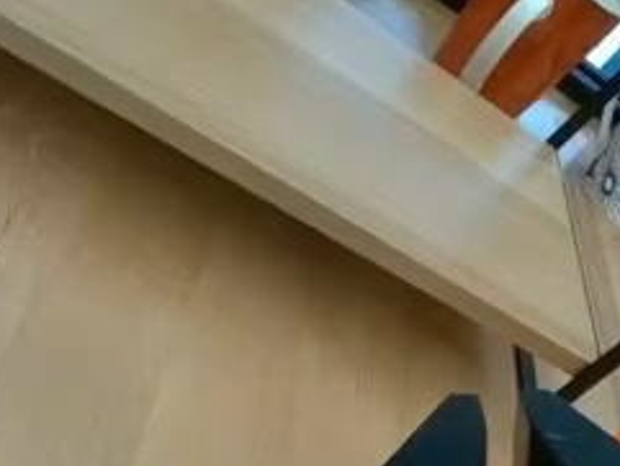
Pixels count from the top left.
If I'm looking through this camera, how far away is point (122, 9)?
a) 18.3 cm
b) 9.8 cm
c) 34.2 cm
Answer:
c
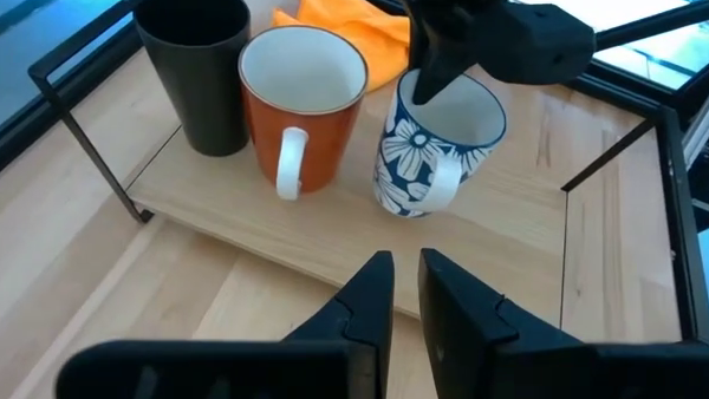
If I'm looking through this camera, how far away is point (296, 154)?
a) 16.5 cm
b) 26.0 cm
Answer:
b
